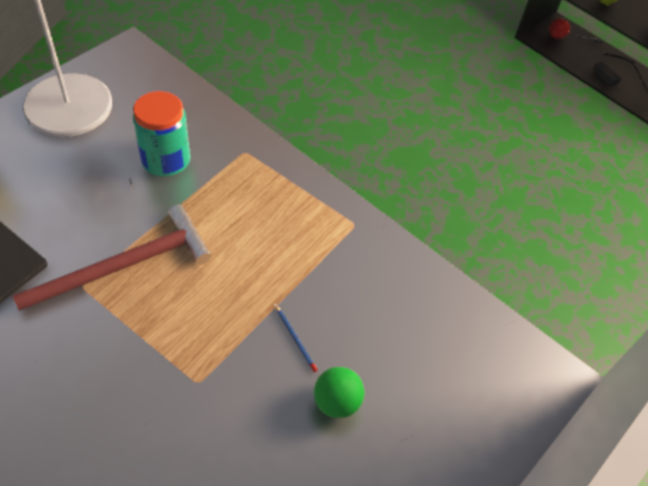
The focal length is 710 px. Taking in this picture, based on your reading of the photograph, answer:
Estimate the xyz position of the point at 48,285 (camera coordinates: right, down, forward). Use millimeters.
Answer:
(-413, 63, 1042)

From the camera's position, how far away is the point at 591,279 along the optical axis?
1.929m

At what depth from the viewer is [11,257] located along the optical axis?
1082mm

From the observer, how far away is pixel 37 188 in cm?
117.9

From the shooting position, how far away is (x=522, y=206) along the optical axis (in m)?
2.061

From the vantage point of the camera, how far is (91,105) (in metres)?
1.282

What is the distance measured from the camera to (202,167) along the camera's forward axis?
1.234m

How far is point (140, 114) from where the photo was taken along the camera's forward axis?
1.124 m

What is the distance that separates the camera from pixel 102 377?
39.03 inches

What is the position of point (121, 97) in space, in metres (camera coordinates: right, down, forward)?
(-0.383, -0.274, 1.320)

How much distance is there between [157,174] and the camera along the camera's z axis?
1.205 meters
